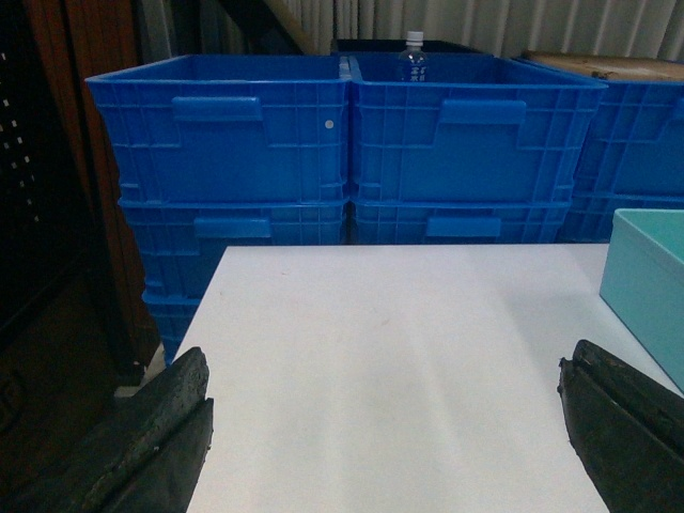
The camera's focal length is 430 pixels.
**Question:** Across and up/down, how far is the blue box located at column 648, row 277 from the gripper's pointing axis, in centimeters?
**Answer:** right by 27.6 centimeters; down by 14.7 centimeters

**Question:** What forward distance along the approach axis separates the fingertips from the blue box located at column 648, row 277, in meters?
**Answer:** 0.269 meters

